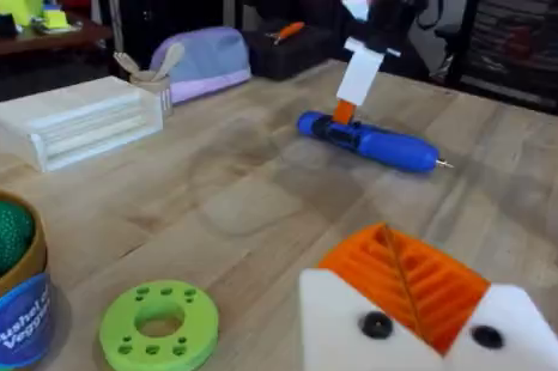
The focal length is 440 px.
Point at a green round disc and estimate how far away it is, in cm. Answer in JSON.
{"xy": [149, 358], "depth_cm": 30.7}
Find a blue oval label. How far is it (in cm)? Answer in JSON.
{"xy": [10, 336], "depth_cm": 27.1}
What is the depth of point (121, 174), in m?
0.541
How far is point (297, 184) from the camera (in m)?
0.550
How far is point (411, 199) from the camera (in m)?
0.540
